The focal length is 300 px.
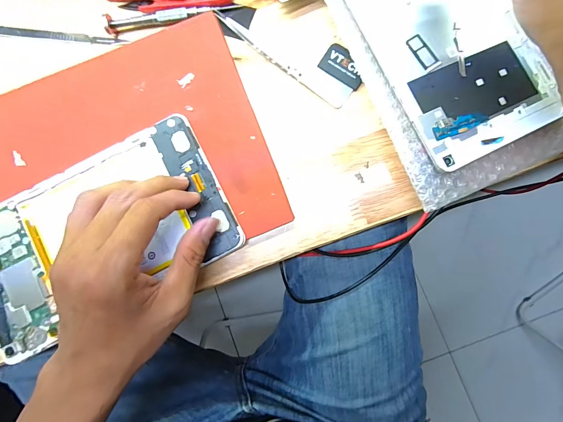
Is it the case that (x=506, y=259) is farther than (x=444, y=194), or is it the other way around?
(x=506, y=259)

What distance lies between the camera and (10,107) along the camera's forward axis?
25.4 cm

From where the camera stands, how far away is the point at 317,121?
0.251 m

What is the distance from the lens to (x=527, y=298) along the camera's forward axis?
0.883m

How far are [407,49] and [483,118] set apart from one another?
3.11 inches

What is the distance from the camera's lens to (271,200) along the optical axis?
0.241 meters

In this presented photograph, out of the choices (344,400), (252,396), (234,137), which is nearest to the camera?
(234,137)

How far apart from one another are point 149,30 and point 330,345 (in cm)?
34.5

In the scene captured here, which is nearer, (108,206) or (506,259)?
(108,206)

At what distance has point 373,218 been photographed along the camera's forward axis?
0.242 meters

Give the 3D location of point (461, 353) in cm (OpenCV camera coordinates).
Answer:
(54.8, 43.0, 91.2)

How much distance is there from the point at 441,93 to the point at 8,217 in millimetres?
357

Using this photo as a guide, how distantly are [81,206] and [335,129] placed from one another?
0.631 feet

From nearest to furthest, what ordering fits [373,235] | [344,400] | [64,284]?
[64,284]
[373,235]
[344,400]

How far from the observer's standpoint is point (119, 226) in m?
0.181

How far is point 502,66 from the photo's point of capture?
23.1cm

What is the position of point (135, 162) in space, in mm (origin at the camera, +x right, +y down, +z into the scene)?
(-116, -39, 244)

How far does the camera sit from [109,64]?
10.35 inches

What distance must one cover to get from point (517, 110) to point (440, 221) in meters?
0.815

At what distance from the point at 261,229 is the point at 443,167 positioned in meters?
0.145

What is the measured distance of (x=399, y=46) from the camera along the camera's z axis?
0.230 m

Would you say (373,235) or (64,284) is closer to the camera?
(64,284)

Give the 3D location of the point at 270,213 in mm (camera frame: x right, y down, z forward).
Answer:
(-9, 2, 241)
